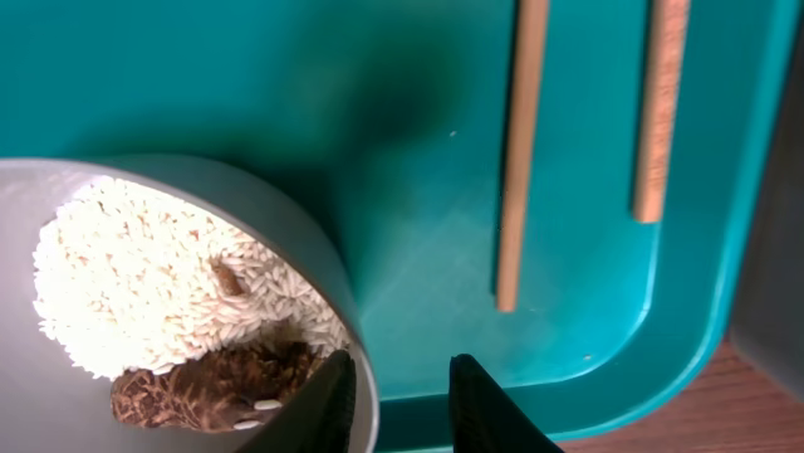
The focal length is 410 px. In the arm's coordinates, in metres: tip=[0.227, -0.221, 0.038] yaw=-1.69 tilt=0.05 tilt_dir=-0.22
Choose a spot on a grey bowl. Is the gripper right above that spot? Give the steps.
Grey bowl: pixel (57, 419)
Going straight down, the gripper lands at: (400, 277)
Gap right in the picture ≈ -0.107 m
Gap up in the picture ≈ -0.038 m
Picture right, in the arm's axes = (cos(yaw), sin(yaw)) = (cos(-1.69), sin(-1.69)) = (-0.119, -0.993)
Picture up, in the arm's axes = (-sin(yaw), cos(yaw)) = (0.993, -0.119)
Move = gap right × picture right + gap up × picture up = -0.107 × (-0.119, -0.993) + (-0.038) × (0.993, -0.119) = (-0.025, 0.111) m
Target = tip + move = (0.227, -0.221) + (-0.025, 0.111) = (0.202, -0.110) m
Length of the move = √((-0.025)² + 0.111²) = 0.114 m
Lined up (within 0.02 m)? 0.114 ≥ 0.02, so no
